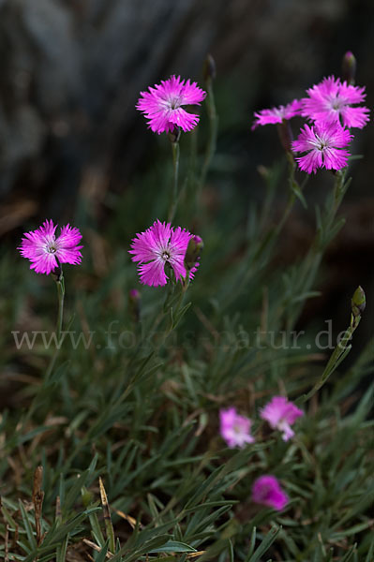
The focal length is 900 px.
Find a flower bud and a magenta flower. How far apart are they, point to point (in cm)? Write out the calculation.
Flower bud: pixel (193, 251), depth ≈ 27.7 cm
Magenta flower: pixel (171, 105), depth ≈ 29.7 cm
Gap in the image plane ≈ 5.0 cm
Depth gap = 29.7 - 27.7 = 2.0 cm
Straight-line distance = √(gap in the image plane² + depth gap²) = √(5.0² + 2.0²) = 5.4 cm
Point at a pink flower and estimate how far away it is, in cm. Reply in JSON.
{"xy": [160, 252], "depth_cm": 28.6}
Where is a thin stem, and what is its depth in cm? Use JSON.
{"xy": [210, 140], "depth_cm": 38.4}
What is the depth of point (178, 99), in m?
0.297
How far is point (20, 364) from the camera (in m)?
0.485
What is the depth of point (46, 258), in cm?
28.3
